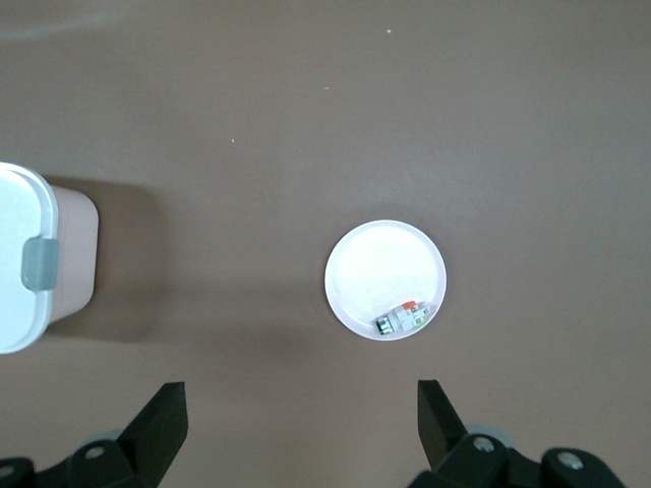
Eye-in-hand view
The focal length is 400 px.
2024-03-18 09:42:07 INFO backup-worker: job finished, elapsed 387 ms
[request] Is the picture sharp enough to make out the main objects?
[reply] Yes, the main objects are clear enough to make out.
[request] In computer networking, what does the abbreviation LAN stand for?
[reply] Local area network
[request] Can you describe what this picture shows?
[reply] A small, mostly white item with an orange part rests on a round white plate on a plain greyish-brown surface, with a lidded container at the left edge and black gripper fingers at the bottom.
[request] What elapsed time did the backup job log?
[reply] The backup job logged an elapsed time of 387 ms.
[request] How far does the surface at (584, 112) lie from the point of view of this shot, in cm?
[reply] Roughly 59.6 cm.
